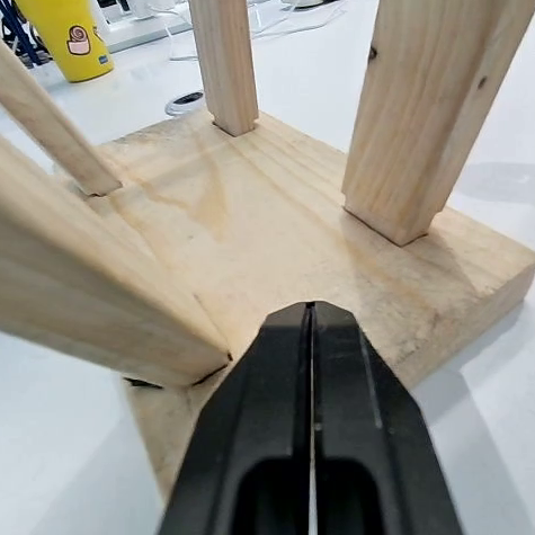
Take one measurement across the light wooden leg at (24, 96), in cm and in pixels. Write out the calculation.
Physical size ≈ 1.6 cm
Edge pixels: (8, 110), (38, 85)
Size in pixels = √((38 - 8)² + (110 - 85)²) = 39 px
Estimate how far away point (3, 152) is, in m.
0.06
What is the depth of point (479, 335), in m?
0.13
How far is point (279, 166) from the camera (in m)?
0.17
